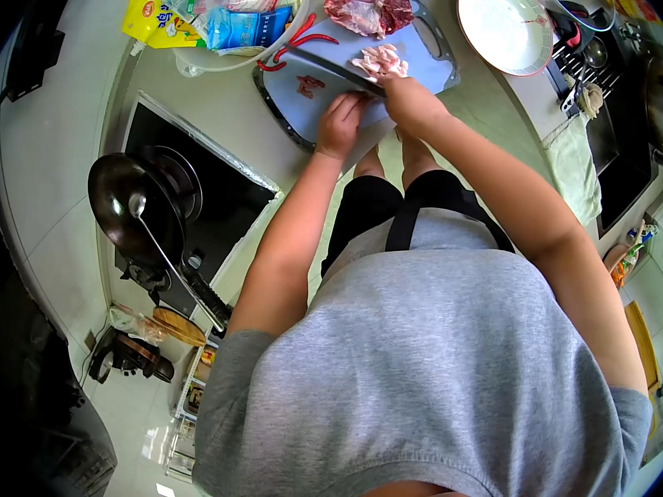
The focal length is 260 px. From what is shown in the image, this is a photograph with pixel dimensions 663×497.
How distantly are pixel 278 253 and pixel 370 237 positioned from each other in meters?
0.131

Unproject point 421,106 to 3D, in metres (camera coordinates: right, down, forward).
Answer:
(0.117, -0.188, 0.283)

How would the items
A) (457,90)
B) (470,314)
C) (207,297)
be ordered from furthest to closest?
(457,90), (207,297), (470,314)

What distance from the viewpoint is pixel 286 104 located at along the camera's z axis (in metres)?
0.409

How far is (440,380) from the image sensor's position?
0.135 m

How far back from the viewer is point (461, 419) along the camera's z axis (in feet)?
0.384

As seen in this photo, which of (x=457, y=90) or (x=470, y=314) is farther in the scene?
(x=457, y=90)

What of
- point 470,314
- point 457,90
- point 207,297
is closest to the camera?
point 470,314

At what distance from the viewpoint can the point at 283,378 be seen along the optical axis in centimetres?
16.8

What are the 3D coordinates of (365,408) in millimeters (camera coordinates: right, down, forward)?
(22, 107, 145)

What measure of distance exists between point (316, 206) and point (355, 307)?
9.33 inches

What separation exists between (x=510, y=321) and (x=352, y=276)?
135 millimetres

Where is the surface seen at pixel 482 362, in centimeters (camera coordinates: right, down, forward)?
(10.3, 7.9, 14.0)

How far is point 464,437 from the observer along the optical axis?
0.107m

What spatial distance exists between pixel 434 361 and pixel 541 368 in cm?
7.9

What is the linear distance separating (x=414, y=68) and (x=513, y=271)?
380 millimetres

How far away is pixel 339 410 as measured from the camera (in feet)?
0.487

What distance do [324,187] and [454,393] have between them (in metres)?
0.347

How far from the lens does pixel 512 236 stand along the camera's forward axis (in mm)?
248

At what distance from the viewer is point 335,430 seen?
14.1 centimetres

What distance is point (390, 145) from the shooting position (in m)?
1.204

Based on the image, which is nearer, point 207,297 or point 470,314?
point 470,314
